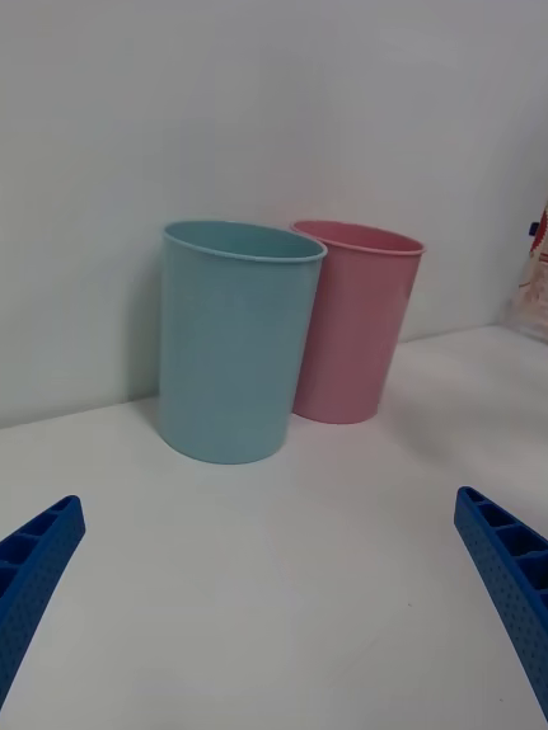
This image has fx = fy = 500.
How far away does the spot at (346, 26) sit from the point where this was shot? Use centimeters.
Approximately 58.3 centimeters.
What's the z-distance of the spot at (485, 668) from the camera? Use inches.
Approximately 13.0 inches.
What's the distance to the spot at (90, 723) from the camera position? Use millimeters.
Approximately 264 millimeters.
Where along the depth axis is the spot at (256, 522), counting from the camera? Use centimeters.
Approximately 42.8 centimeters.
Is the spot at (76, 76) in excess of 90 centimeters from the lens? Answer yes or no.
No.
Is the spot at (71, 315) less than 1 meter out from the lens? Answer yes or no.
Yes.
